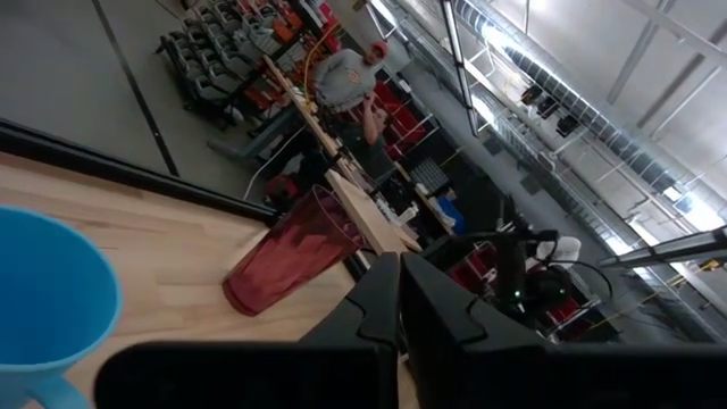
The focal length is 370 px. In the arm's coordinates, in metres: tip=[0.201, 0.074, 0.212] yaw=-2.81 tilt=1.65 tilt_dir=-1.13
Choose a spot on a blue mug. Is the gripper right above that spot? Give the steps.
Blue mug: pixel (59, 283)
Going straight down, the gripper lands: below the image
Offset right in the image ≈ -0.077 m
Offset up in the image ≈ 0.084 m
Image right, in the arm's axes = (cos(yaw), sin(yaw)) = (cos(-2.81), sin(-2.81)) = (-0.946, -0.326)
Image up, in the arm's axes = (-sin(yaw), cos(yaw)) = (0.326, -0.946)
Move = offset right * image right + offset up * image up = -0.077 * (-0.946, -0.326) + 0.084 * (0.326, -0.946) = (0.100, -0.054) m
Goal = tip + move = (0.201, 0.074) + (0.100, -0.054) = (0.301, 0.020) m
Distance to move = sqrt(0.100^2 + (-0.054)^2) = 0.114 m
Lined up (within 0.02 m)? 0.114 >= 0.02, so no
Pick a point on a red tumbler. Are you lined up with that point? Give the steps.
Red tumbler: pixel (314, 238)
Going straight down, the gripper lands: below the image
Offset right in the image ≈ 0.018 m
Offset up in the image ≈ 0.278 m
Image right, in the arm's axes = (cos(yaw), sin(yaw)) = (cos(-2.81), sin(-2.81)) = (-0.946, -0.326)
Image up, in the arm's axes = (-sin(yaw), cos(yaw)) = (0.326, -0.946)
Move = offset right * image right + offset up * image up = 0.018 * (-0.946, -0.326) + 0.278 * (0.326, -0.946) = (0.074, -0.269) m
Goal = tip + move = (0.201, 0.074) + (0.074, -0.269) = (0.275, -0.195) m
Distance to move = sqrt(0.074^2 + (-0.269)^2) = 0.279 m
Lined up (within 0.02 m)? 0.279 >= 0.02, so no
